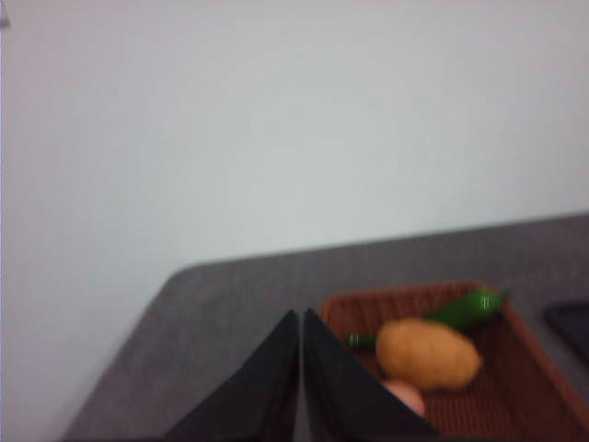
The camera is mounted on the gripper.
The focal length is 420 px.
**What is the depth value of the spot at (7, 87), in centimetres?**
roughly 71.3 cm

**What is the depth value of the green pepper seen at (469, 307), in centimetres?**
roughly 44.4 cm

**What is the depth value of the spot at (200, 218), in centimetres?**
roughly 79.0 cm

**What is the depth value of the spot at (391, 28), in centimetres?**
roughly 70.7 cm

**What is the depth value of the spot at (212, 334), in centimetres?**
roughly 60.1 cm

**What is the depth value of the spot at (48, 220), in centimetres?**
roughly 77.8 cm

